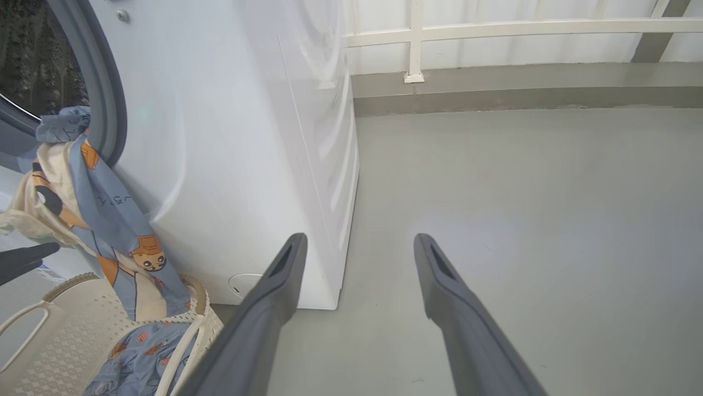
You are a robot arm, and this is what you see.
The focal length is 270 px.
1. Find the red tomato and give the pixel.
Red tomato not found.
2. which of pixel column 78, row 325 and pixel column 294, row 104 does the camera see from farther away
Pixel column 78, row 325.
